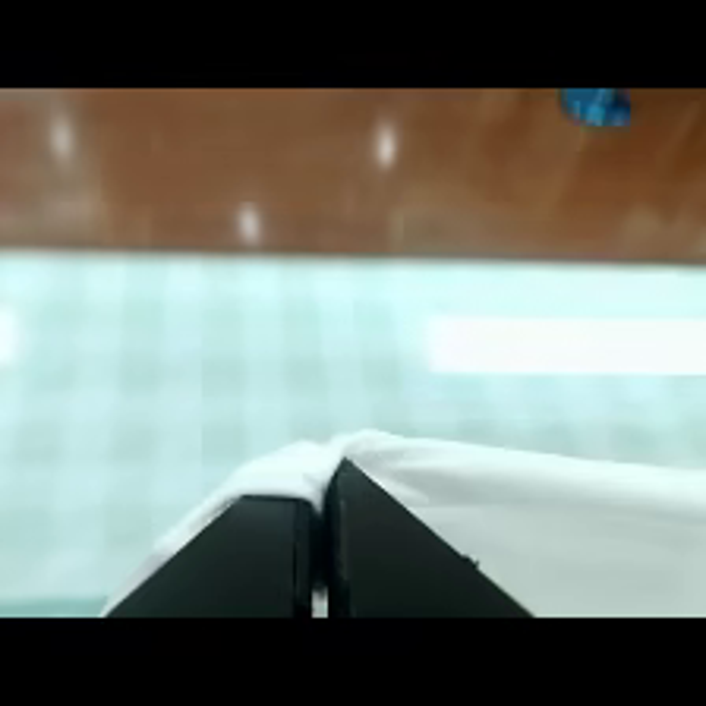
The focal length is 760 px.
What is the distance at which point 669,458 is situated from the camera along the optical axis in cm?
71.0

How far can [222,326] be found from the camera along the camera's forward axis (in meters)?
0.731

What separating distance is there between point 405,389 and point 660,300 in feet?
1.046

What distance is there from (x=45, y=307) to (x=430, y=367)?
0.370m

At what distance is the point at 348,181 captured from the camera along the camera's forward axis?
85.5 centimetres

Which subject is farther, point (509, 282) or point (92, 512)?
point (509, 282)

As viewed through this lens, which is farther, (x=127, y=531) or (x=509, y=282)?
(x=509, y=282)

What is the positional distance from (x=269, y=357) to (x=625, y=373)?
1.171 ft

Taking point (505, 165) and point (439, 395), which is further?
point (505, 165)

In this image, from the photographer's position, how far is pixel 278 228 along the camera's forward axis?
2.643ft

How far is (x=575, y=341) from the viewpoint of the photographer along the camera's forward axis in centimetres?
77.2

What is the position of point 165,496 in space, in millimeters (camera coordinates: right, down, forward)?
(-134, 108, 623)

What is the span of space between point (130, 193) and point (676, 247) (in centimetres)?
61.4

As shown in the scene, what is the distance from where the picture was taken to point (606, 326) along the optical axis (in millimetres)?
790

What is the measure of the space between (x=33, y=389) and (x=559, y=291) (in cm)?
53.6

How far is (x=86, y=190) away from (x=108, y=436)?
0.980 feet

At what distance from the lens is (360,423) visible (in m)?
0.688

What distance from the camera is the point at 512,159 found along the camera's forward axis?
2.991 ft

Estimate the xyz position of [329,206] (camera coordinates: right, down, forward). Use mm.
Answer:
(0, -175, 832)

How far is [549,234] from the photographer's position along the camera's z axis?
33.65 inches

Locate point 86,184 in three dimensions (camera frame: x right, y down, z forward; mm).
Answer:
(-258, -193, 806)
